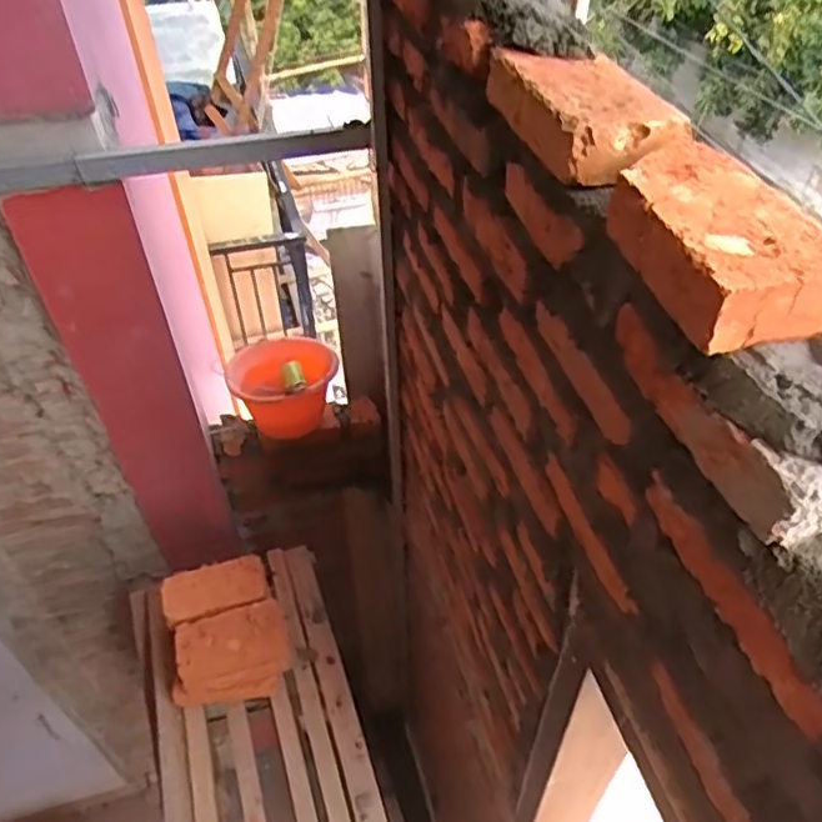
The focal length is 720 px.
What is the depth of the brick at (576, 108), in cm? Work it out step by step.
Edge pixels: (492, 51), (639, 159)
Actual span ≈ 15.2 cm
Apparent span = √((639 − 492)² + (159 − 51)²) = 182 px
Depth = focal length × actual span / apparent span = 720 × 15.2 / 182 = 60.1 cm
